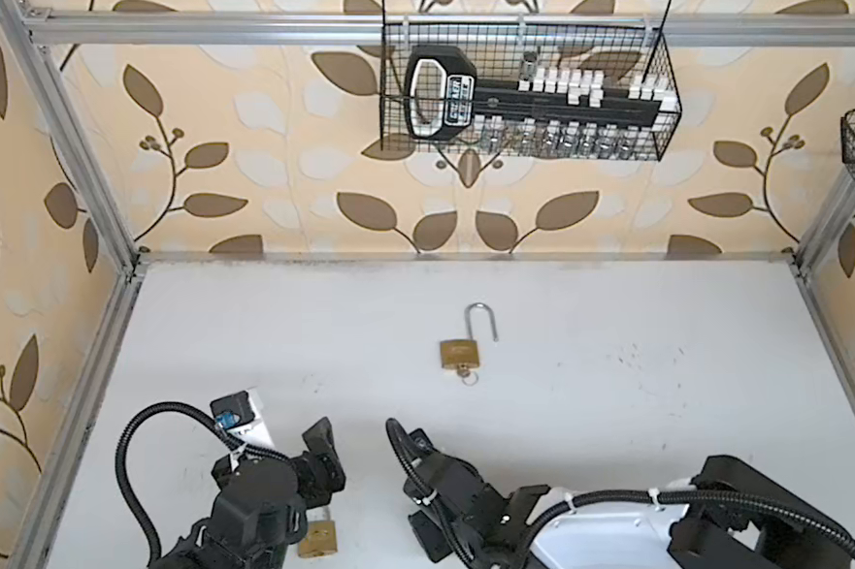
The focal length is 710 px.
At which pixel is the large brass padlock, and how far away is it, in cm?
(455, 351), 108.4 cm
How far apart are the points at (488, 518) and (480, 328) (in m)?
0.449
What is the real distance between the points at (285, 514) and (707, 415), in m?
0.682
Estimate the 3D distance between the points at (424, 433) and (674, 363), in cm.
45.8
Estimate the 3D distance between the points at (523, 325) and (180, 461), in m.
0.608
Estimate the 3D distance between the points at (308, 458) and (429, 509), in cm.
13.2
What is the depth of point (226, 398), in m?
0.686
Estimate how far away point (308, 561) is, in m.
0.888
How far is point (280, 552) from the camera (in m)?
0.639
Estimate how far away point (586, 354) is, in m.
1.091
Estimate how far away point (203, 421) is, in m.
0.671
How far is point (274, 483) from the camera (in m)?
0.594
